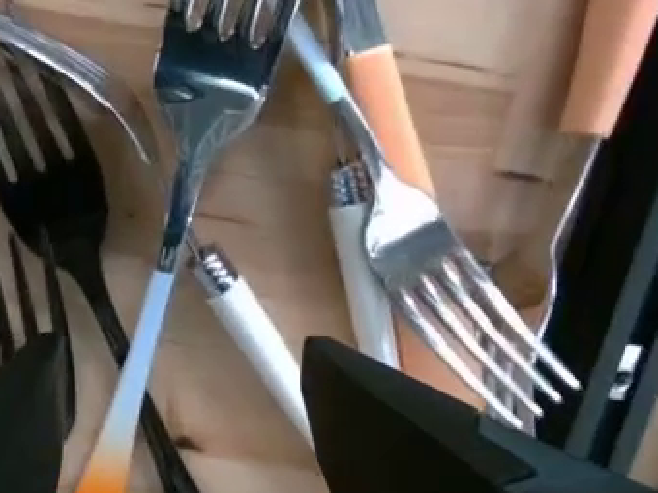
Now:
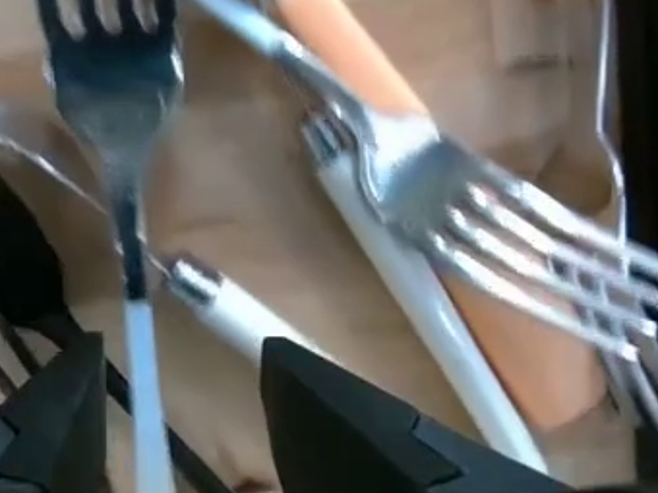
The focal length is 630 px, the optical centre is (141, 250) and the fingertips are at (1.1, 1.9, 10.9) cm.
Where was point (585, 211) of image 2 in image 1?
[516, 305]
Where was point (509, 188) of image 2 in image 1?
[472, 273]
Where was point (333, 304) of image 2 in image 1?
[307, 319]
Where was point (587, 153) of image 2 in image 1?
[536, 262]
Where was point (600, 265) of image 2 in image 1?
[516, 351]
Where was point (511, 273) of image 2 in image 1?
[450, 335]
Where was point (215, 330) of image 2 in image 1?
[218, 313]
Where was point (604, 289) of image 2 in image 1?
[511, 368]
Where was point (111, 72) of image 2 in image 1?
[209, 74]
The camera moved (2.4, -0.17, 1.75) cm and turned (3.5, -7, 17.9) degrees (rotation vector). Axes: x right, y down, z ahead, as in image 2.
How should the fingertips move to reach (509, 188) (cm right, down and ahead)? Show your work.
Same point in image 1: (472, 273)
Lens distortion: small
With the camera's turn undone = (472, 273) rotated by (-3.5, 7, -17.9) degrees = (572, 191)
Parallax in x = 572 - 509 = 63 px
Pixels from centre = 572 - 141 = 431 px
Depth = (focal length * move right - pixels from centre * move ahead) / parallax = (630 * 2.4 - 431 * 1.75) / 63 = (1512 - 754.25) / 63 = 757.75 / 63 = 12.0 cm
Right of the camera = (x - centre x) * depth / focal length = (509 - 141) * 12.0 / 630 = 7.0 cm
Down from the camera = (y - centre y) * depth / focal length = (188 - 250) * 12.0 / 630 = -1.2 cm
From the fingertips = (right, down, depth) - fingertips = (7.0, -1.2, 12.0) - (1.1, 1.9, 10.9) = (5.9, -3.1, 1.1) cm
Between the fingers? no
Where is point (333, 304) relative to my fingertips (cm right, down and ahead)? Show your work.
Same point in image 1: (307, 319)
Lens distortion: small
With the camera's turn undone = (307, 319) rotated by (-3.5, 7, -17.9) degrees = (413, 292)
Parallax in x = 413 - 333 = 80 px
Pixels from centre = 413 - 141 = 272 px
Depth = (focal length * move right - pixels from centre * move ahead) / parallax = (630 * 2.4 - 272 * 1.75) / 80 = (1512 - 476) / 80 = 1036 / 80 = 12.9 cm
Right of the camera = (x - centre x) * depth / focal length = (333 - 141) * 12.9 / 630 = 3.9 cm
Down from the camera = (y - centre y) * depth / focal length = (304 - 250) * 12.9 / 630 = 1.1 cm
From the fingertips = (right, down, depth) - fingertips = (3.9, 1.1, 12.9) - (1.1, 1.9, 10.9) = (2.8, -0.8, 2.0) cm
Between the fingers? no
